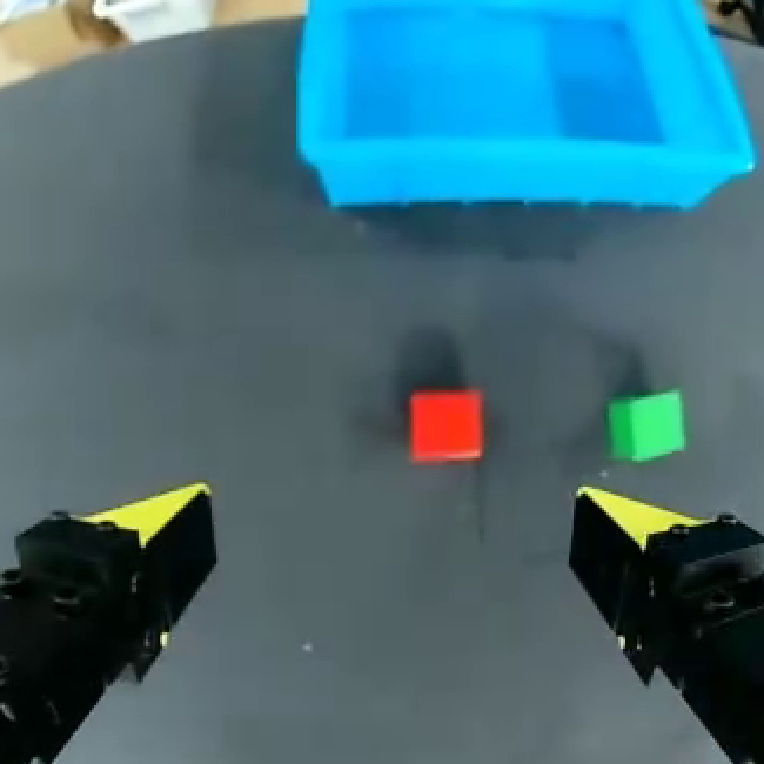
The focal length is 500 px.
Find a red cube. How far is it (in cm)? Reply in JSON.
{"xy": [443, 417], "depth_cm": 21.9}
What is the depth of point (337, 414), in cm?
24.8
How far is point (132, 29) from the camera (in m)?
1.044
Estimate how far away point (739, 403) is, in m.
0.245
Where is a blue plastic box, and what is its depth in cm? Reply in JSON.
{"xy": [483, 64], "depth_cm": 28.4}
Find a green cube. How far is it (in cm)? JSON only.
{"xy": [645, 429], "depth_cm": 21.6}
